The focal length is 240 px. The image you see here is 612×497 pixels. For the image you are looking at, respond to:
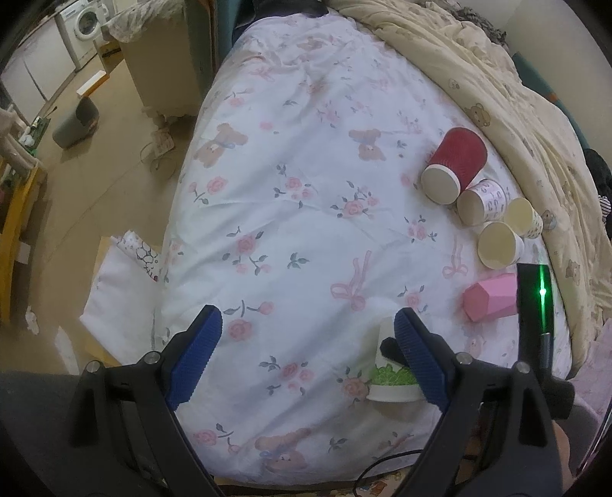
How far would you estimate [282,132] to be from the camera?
0.266 metres

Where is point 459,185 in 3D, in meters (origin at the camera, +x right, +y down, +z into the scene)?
(0.194, -0.076, 0.251)

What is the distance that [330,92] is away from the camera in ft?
1.023

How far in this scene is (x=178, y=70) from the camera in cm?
48.3

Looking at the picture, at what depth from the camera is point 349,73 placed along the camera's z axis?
0.338 m

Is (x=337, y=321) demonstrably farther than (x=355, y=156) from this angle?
No

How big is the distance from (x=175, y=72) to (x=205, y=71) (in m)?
0.320

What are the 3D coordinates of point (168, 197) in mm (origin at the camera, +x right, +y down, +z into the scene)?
(-490, -170, 718)

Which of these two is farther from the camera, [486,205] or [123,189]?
[123,189]

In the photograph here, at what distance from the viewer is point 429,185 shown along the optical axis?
284 millimetres

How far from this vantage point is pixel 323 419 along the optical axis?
7.11 inches

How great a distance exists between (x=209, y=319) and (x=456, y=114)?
57.6 centimetres

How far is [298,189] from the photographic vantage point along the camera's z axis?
258 mm

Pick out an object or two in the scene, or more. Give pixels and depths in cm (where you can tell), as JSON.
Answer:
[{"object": "pink faceted cup", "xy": [492, 296], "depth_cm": 21.8}, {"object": "cream quilt", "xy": [516, 96]}, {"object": "red ribbed cup", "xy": [455, 164], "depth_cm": 25.8}]

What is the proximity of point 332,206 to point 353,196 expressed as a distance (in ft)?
0.100

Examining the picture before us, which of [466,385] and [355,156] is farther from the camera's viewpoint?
[355,156]

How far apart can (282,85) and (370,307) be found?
1.085ft

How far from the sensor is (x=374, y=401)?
19.9 centimetres
